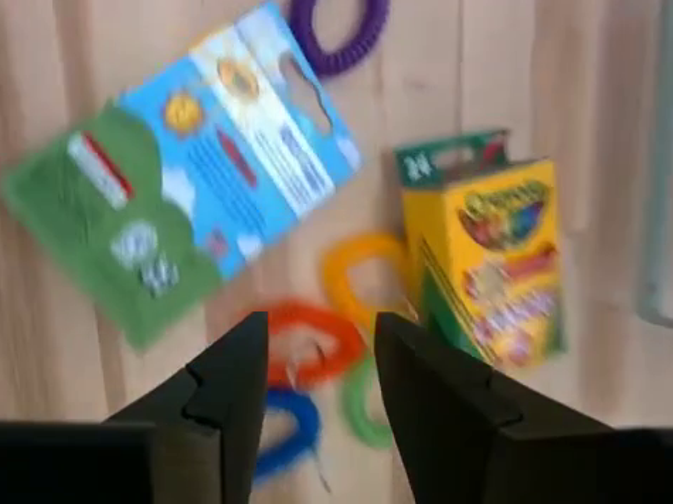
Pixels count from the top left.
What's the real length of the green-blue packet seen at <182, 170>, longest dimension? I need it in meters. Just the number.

0.113

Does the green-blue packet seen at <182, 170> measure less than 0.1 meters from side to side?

Yes.

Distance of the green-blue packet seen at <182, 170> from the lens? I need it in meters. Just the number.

0.158

